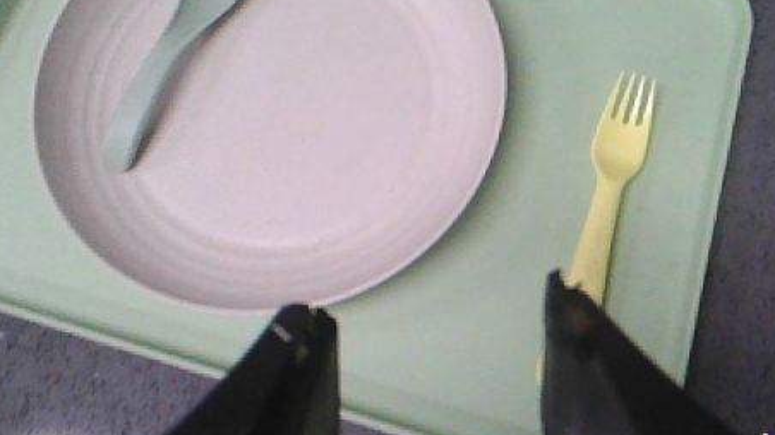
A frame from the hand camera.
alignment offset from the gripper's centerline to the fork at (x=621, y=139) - 0.09 m right, then 0.08 m down
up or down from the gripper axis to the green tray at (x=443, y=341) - down
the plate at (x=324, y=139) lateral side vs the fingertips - left
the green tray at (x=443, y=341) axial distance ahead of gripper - 0.23 m
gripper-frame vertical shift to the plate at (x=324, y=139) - 0.08 m down
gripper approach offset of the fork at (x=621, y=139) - 0.28 m
